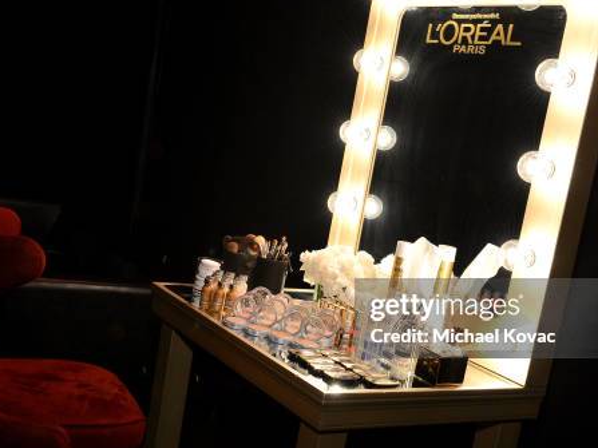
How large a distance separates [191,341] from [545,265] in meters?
1.03

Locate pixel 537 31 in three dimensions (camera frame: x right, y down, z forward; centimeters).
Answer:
(56, -45, 195)

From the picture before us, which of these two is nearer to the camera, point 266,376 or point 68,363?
point 266,376

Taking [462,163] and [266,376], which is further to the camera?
[462,163]

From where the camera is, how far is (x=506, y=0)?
2028mm

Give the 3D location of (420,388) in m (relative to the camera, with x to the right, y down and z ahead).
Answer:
(0.26, 0.35, 1.75)

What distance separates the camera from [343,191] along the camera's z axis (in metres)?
2.52

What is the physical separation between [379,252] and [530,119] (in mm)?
639

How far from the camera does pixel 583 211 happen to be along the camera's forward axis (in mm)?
1837

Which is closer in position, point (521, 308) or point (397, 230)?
point (521, 308)

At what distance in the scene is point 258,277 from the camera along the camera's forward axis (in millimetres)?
2236

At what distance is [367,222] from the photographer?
8.05 ft

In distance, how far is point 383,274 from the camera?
6.85 ft

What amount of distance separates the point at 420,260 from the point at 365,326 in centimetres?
25

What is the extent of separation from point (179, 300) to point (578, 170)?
1.09m

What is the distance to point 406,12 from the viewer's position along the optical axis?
2.35 m

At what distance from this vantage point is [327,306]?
2.04 metres

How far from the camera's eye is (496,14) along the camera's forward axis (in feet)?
6.75

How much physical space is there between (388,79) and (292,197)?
2.42ft

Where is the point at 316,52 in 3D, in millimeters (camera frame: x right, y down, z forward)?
(62, -615, 2954)

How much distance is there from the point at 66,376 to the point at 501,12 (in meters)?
1.40
